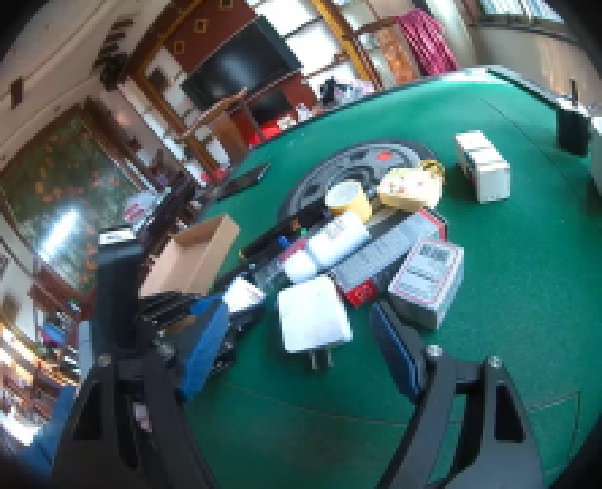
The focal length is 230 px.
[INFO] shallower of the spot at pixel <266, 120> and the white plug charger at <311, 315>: the white plug charger at <311, 315>
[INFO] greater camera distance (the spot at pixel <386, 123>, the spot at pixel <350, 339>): the spot at pixel <386, 123>
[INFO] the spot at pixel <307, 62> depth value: 1648 mm
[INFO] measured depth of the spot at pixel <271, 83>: 1797 mm
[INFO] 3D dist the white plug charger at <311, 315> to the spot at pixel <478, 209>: 169 mm
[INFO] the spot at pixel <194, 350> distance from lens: 71 mm
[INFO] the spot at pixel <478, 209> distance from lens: 156 mm
